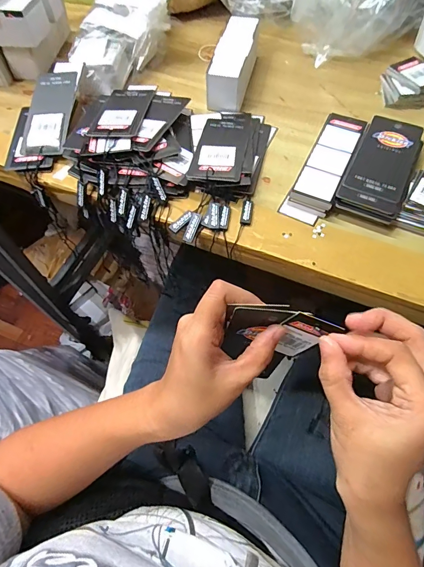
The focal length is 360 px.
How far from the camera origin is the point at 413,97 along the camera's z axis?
40.3 cm

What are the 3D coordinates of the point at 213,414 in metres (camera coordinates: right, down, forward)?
(0.001, 0.086, 0.239)

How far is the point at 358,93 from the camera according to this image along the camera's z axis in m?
0.429

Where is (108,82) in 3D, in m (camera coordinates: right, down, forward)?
(-0.121, -0.236, 0.414)

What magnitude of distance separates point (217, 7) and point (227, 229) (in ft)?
1.297

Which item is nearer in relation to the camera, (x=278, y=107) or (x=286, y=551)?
(x=286, y=551)

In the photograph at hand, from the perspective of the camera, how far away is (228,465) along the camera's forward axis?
0.395m

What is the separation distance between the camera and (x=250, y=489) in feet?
1.175

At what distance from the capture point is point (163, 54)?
478mm

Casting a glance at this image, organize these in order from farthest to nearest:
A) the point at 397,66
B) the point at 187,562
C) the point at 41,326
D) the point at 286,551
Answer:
the point at 41,326 → the point at 397,66 → the point at 286,551 → the point at 187,562

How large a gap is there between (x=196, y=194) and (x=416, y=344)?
233mm

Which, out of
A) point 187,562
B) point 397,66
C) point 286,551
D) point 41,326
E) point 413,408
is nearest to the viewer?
point 413,408

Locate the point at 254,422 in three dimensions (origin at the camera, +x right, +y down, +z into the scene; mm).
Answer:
(60, 198, 518)

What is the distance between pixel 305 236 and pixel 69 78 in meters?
0.322

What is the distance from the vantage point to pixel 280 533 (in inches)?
13.18

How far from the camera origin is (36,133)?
15.14 inches

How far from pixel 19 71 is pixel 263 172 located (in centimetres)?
34.8

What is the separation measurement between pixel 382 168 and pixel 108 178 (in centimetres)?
26.1

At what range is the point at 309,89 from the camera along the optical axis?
0.439 meters

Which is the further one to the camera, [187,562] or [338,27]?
[338,27]

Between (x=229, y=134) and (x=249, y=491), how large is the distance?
0.363 metres

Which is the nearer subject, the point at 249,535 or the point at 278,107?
the point at 249,535

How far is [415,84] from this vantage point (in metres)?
0.401
